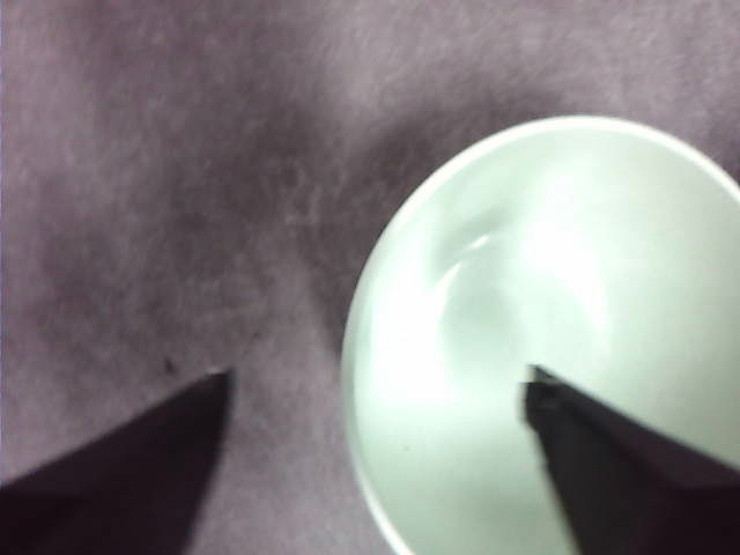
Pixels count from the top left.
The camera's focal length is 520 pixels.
Q: Which direction, left or right, aligns the end effector with the bowl at (556, 334)?
A: Right.
Q: How far does the bowl at (556, 334) lie from the point of view of this shot?
A: 19.2 centimeters.
